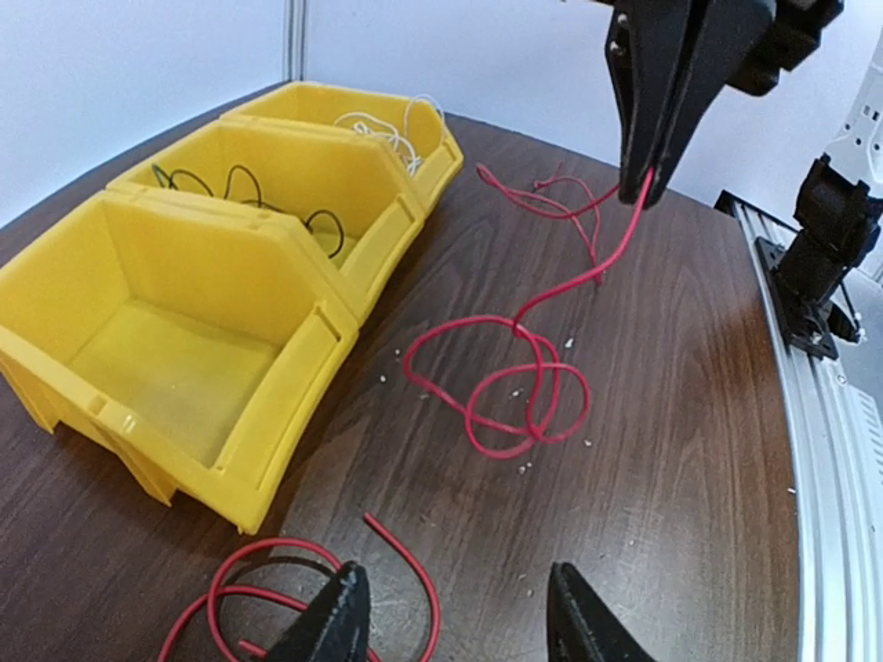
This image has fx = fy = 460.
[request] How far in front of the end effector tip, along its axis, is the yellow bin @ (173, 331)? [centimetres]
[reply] 16.4 centimetres from the fingertips.
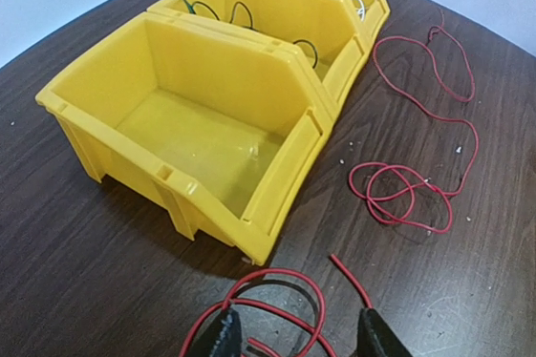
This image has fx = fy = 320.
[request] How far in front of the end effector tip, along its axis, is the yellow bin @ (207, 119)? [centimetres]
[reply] 19.2 centimetres from the fingertips.
